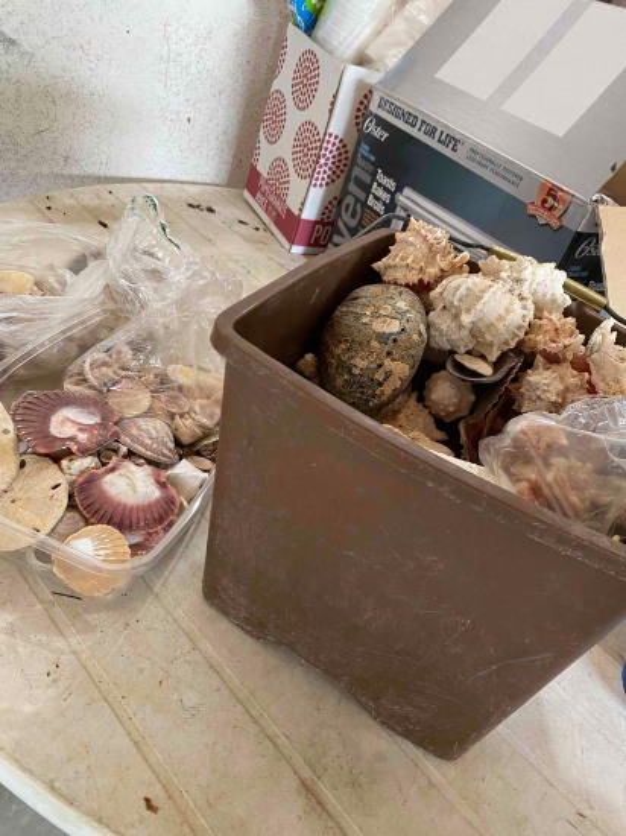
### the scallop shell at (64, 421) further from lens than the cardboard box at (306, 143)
No.

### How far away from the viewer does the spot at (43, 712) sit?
64.3 centimeters.

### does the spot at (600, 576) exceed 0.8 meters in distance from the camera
No.

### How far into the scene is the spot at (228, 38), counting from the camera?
133.4 centimeters.

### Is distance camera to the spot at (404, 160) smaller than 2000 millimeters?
Yes.

